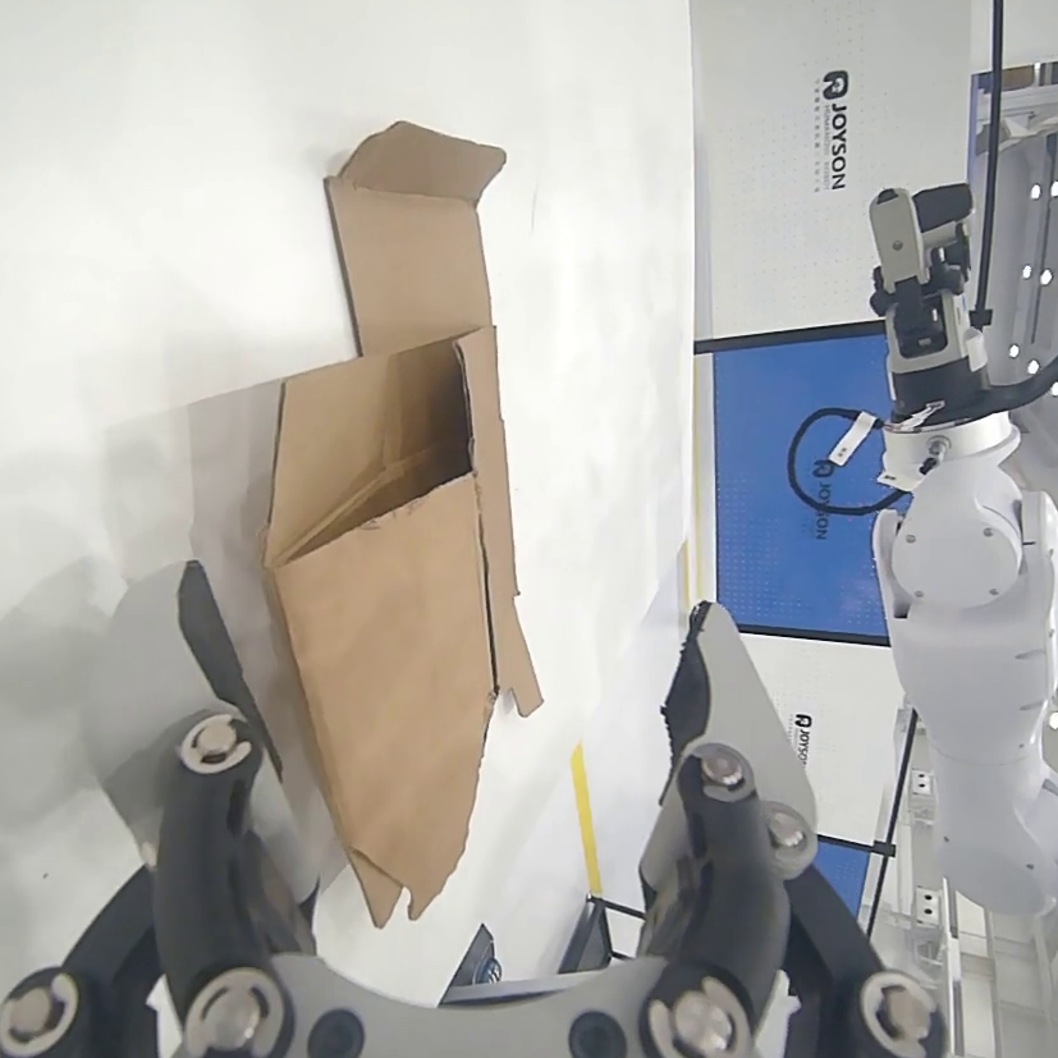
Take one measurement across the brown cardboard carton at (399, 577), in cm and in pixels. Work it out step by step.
Physical size ≈ 22.8 cm
Opposite edges: (369, 139), (422, 910)
Apparent size = √((422 - 369)² + (910 - 139)²) = 773 px
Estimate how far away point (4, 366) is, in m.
0.103
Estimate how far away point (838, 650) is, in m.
3.082
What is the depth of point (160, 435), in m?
0.130
